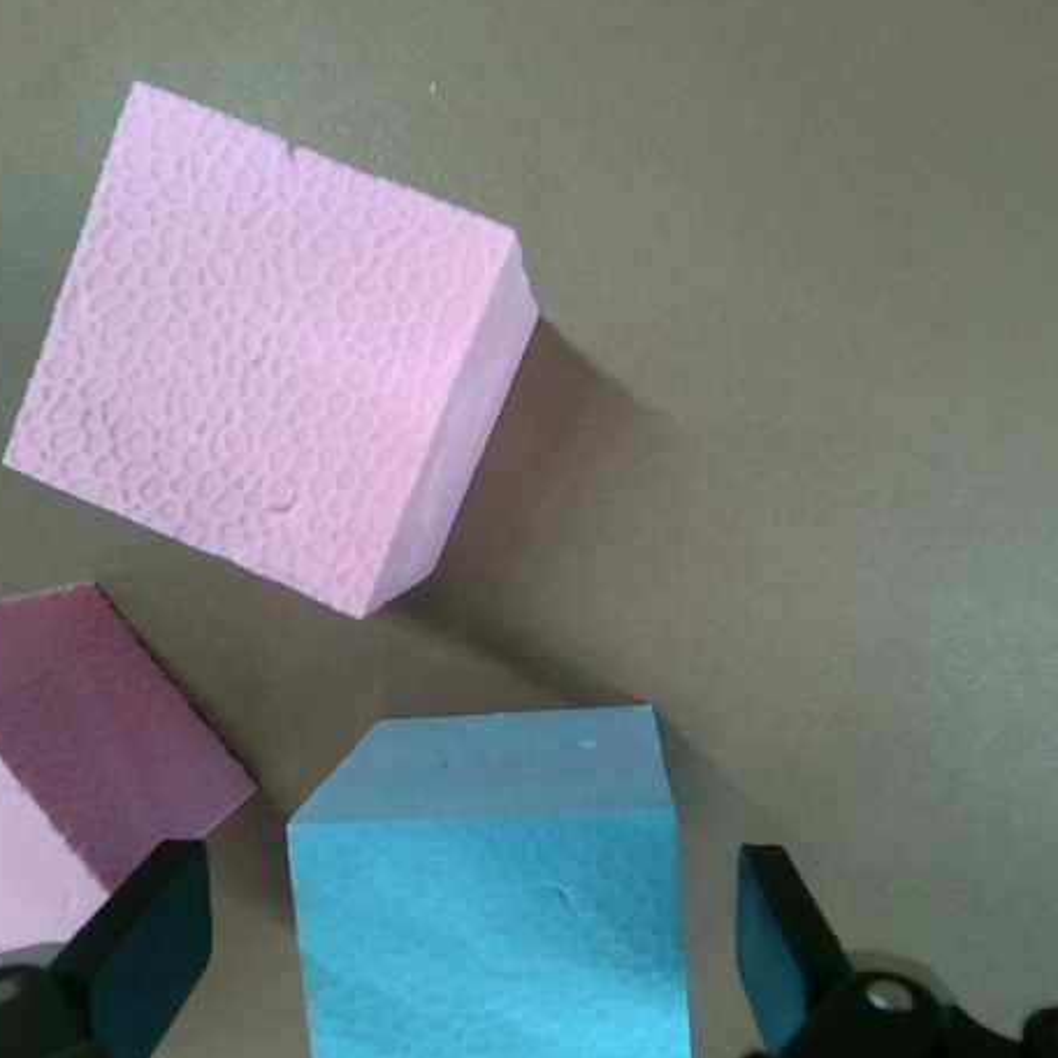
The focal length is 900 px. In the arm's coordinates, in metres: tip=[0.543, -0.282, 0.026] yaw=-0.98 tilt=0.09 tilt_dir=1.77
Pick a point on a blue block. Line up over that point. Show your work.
Blue block: at (483, 859)
Spot straight below the gripper: (473, 895)
Error right in the picture ≈ 0.006 m
Error up in the picture ≈ 0.019 m
Picture right, in the arm's axes = (cos(yaw), sin(yaw)) = (cos(-0.98), sin(-0.98)) = (0.557, -0.830)
Picture up, in the arm's axes = (-sin(yaw), cos(yaw)) = (0.830, 0.557)
Move = error right * picture right + error up * picture up = 0.006 * (0.557, -0.830) + 0.019 * (0.830, 0.557) = (0.019, 0.006) m
Goal = tip + move = (0.543, -0.282) + (0.019, 0.006) = (0.562, -0.276) m
Distance to move = sqrt(0.019^2 + 0.006^2) = 0.01992 m
Lined up already (within 0.02 m)? 0.01992 < 0.02, so yes
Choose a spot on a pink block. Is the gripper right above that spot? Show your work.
Pink block: at (286, 335)
Spot straight below the gripper: (473, 895)
Error right in the picture ≈ -0.021 m
Error up in the picture ≈ 0.096 m
Picture right, in the arm's axes = (cos(yaw), sin(yaw)) = (cos(-0.98), sin(-0.98)) = (0.557, -0.830)
Picture up, in the arm's axes = (-sin(yaw), cos(yaw)) = (0.830, 0.557)
Move = error right * picture right + error up * picture up = -0.021 * (0.557, -0.830) + 0.096 * (0.830, 0.557) = (0.068, 0.071) m
Goal = tip + move = (0.543, -0.282) + (0.068, 0.071) = (0.611, -0.211) m
Distance to move = sqrt(0.068^2 + 0.071^2) = 0.098 m
Lined up (within 0.02 m)? 0.098 >= 0.02, so no
